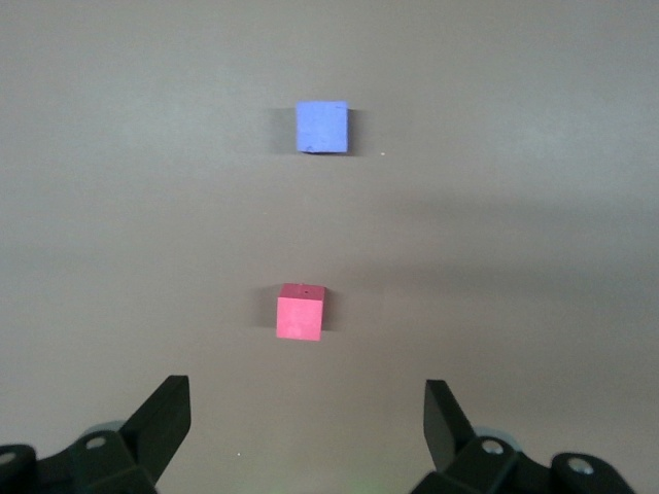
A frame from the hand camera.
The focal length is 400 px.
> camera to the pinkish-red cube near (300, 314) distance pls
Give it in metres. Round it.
0.54 metres.
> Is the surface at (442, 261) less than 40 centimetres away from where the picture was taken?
No.
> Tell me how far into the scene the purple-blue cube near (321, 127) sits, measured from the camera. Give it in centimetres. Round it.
48 centimetres.
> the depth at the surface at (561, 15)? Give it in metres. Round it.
0.50 metres.
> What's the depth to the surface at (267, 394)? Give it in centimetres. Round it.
63 centimetres.
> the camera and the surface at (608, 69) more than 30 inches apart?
No.
